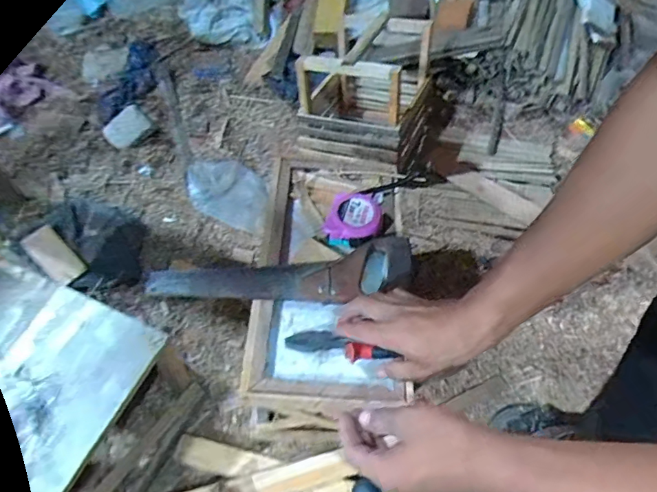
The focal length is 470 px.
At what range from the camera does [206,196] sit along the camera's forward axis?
962mm

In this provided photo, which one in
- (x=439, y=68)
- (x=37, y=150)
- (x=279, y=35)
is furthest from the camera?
(x=279, y=35)

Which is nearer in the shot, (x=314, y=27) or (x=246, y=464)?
(x=246, y=464)

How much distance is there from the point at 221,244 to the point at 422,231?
411 mm

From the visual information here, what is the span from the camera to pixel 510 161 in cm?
111.1

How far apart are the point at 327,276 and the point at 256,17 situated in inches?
41.91

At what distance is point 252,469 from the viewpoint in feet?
2.25

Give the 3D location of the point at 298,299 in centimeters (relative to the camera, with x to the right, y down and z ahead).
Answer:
(-3.8, 6.9, 59.4)

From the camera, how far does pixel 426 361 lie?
443 mm

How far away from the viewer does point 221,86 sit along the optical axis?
3.993ft

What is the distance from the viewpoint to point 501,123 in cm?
119.1

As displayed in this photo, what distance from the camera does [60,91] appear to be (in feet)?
3.75

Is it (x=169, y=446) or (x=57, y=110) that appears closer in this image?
(x=169, y=446)

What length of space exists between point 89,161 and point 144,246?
0.904ft

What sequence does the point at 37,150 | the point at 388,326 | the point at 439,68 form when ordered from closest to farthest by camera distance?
the point at 388,326 → the point at 37,150 → the point at 439,68

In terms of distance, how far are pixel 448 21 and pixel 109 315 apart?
1.05 meters

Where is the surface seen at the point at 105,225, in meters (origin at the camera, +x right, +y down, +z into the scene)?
(-0.421, -0.040, 0.883)

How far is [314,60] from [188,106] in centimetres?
39.7

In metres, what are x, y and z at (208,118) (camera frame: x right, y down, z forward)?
(-0.291, -0.309, 1.132)

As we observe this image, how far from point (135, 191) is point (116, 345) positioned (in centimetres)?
47.6

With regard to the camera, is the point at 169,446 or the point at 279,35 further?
the point at 279,35

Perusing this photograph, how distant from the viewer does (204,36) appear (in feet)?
4.29

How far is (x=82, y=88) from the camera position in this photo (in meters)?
1.14
